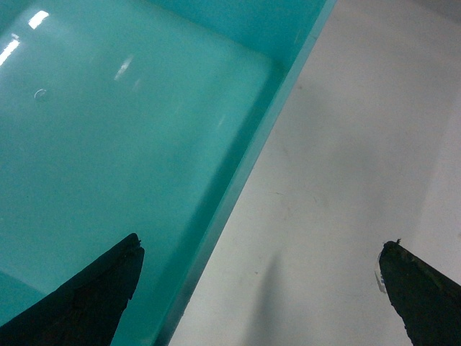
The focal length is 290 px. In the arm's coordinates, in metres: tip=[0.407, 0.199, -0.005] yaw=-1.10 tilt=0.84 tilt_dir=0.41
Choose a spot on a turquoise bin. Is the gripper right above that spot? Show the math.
Turquoise bin: pixel (141, 106)
Where the gripper would land: (240, 256)
Gap right in the image ≈ -0.074 m
Gap up in the image ≈ 0.104 m
Image right, in the arm's axes = (cos(yaw), sin(yaw)) = (cos(-1.10), sin(-1.10)) = (0.454, -0.891)
Image up, in the arm's axes = (-sin(yaw), cos(yaw)) = (0.891, 0.454)
Move = gap right × image right + gap up × image up = -0.074 × (0.454, -0.891) + 0.104 × (0.891, 0.454) = (0.059, 0.113) m
Goal = tip + move = (0.407, 0.199) + (0.059, 0.113) = (0.466, 0.312) m
Length of the move = √(0.059² + 0.113²) = 0.127 m
Lined up (within 0.02 m)? 0.127 ≥ 0.02, so no
